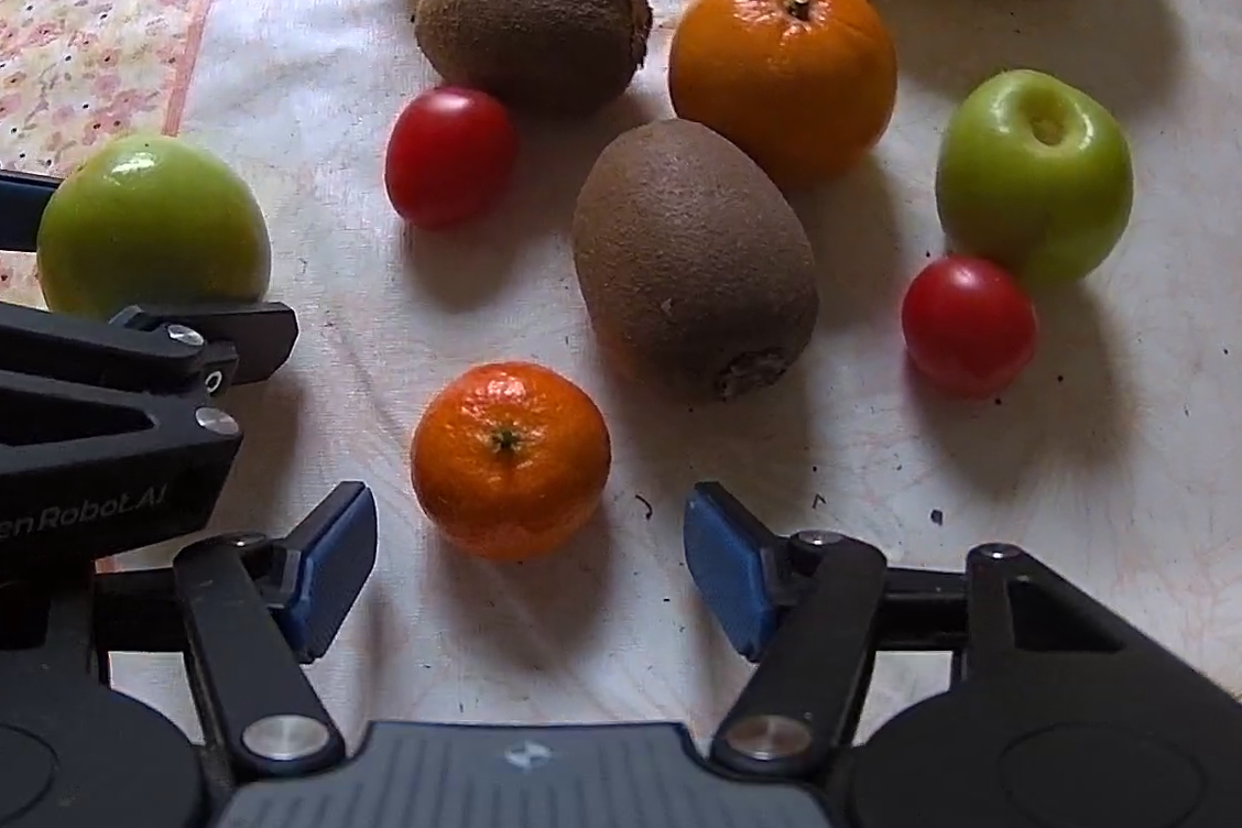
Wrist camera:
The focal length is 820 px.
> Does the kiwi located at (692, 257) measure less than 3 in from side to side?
yes
